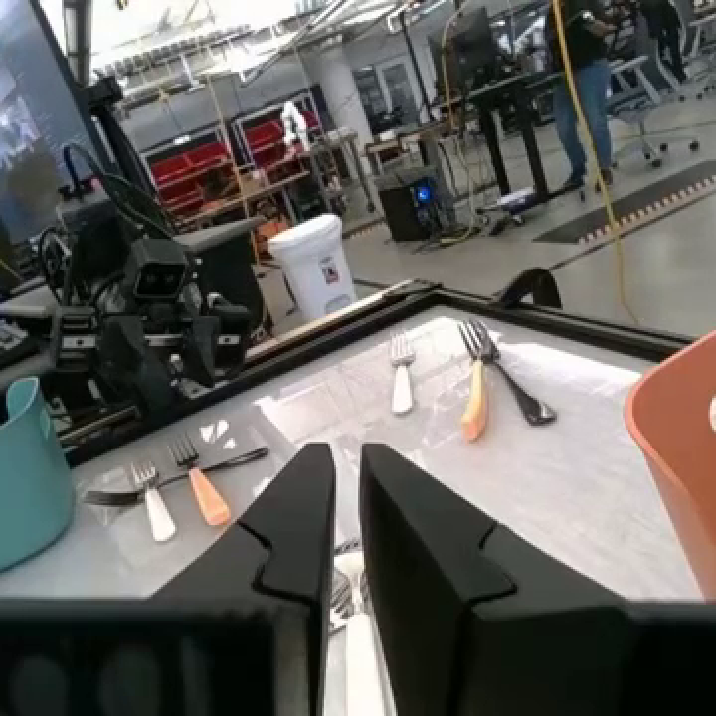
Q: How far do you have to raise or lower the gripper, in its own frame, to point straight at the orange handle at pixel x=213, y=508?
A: Down: 21.6 cm
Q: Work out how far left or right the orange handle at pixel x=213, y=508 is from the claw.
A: Left: 6.5 cm
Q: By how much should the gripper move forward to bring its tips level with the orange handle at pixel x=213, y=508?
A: 31.8 cm
